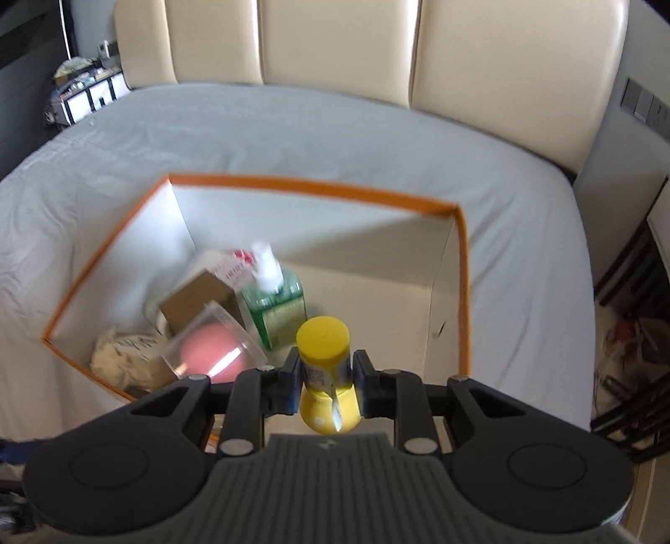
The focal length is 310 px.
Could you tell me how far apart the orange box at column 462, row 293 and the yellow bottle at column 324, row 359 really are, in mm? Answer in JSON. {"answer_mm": 127}
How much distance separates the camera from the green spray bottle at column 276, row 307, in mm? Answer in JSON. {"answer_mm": 241}
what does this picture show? a black gripper is holding a small yellow container over an open white box with orange edges that sits on a bed.
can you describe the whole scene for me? it's a bedroom with a bed that has a cream padded headboard and a light grey sheet. an open white box with an orange rim is on the bed, with a green pump bottle, a pink round thing in clear packaging and a few other items inside. in front, a black two-fingered gripper has hold of a small yellow container.
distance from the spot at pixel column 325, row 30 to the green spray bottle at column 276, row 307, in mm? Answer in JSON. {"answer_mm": 764}
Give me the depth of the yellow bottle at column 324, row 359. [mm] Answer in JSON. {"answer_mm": 116}
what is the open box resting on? a bed with a pale sheet
